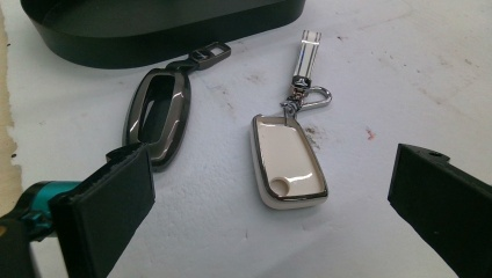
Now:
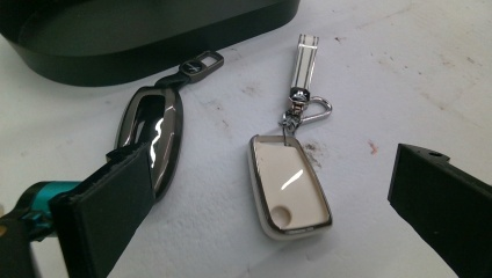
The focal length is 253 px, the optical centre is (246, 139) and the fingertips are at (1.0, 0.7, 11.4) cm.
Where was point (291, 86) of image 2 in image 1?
[294, 75]
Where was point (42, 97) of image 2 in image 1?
[60, 76]
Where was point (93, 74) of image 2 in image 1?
[108, 56]
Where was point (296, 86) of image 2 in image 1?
[298, 74]
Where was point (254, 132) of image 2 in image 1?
[257, 113]
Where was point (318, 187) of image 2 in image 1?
[316, 164]
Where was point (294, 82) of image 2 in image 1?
[296, 72]
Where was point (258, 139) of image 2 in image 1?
[260, 119]
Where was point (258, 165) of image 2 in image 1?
[259, 141]
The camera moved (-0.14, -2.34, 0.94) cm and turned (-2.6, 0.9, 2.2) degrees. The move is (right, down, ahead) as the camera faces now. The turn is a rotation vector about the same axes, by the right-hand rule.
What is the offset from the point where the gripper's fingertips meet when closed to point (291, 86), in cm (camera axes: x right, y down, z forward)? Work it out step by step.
In image 1: (294, 75)
Lens distortion: small
Corrected for the turn = (294, 75) rotated by (2.6, -0.9, -2.2) degrees = (288, 61)
Disparity in y = 61 − 86 = -25 px
Pixels from centre = 61 − 139 = -78 px
Depth = (focal length × move down − pixels from centre × move ahead) / disparity = (253 × (-2.34) − (-78) × 0.94) / (-25) = (-592.02 − (-73.32)) / (-25) = -518.7 / (-25) = 20.7 cm
Right of the camera = (x − centre x) × depth / focal length = (291 − 246) × 20.7 / 253 = 3.7 cm
Down from the camera = (y − centre y) × depth / focal length = (86 − 139) × 20.7 / 253 = -4.3 cm
From the fingertips = (right, down, depth) − fingertips = (3.7, -4.3, 20.7) − (1.0, 0.7, 11.4) = (2.7, -5.0, 9.3) cm
Would closing now pinch that exact spot? no
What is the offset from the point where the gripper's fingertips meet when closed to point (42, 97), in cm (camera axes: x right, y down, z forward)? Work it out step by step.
In image 1: (60, 76)
Lens distortion: small
Corrected for the turn = (60, 76) rotated by (2.6, -0.9, -2.2) degrees = (49, 70)
Disparity in y = 70 − 97 = -27 px
Pixels from centre = 70 − 139 = -69 px
Depth = (focal length × move down − pixels from centre × move ahead) / disparity = (253 × (-2.34) − (-69) × 0.94) / (-27) = (-592.02 − (-64.86)) / (-27) = -527.16 / (-27) = 19.5 cm
Right of the camera ≈ -15.9 cm
Down from the camera ≈ -3.2 cm
From the fingertips = (right, down, depth) − fingertips = (-15.9, -3.2, 19.5) − (1.0, 0.7, 11.4) = (-16.9, -3.9, 8.1) cm
Would closing now pinch that exact spot? no
